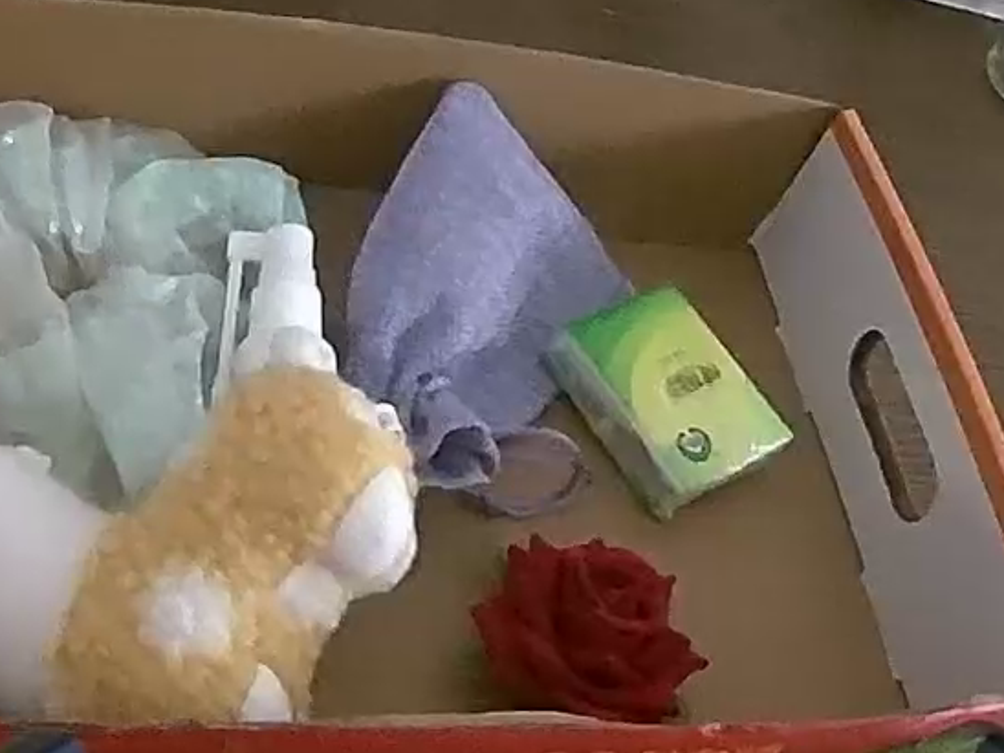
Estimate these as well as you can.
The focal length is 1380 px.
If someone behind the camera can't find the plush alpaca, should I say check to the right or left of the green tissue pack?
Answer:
left
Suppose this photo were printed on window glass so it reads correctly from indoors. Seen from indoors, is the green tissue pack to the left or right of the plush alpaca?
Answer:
right
